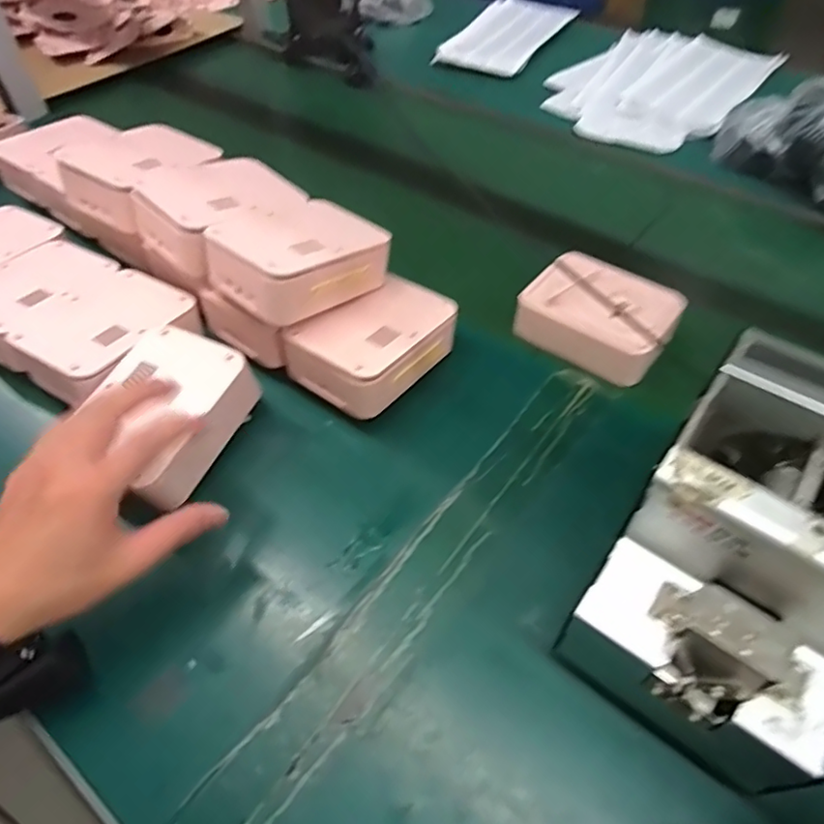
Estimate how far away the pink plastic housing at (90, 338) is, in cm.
51.5
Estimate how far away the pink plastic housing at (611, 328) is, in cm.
54.3
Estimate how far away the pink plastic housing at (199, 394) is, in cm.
45.3
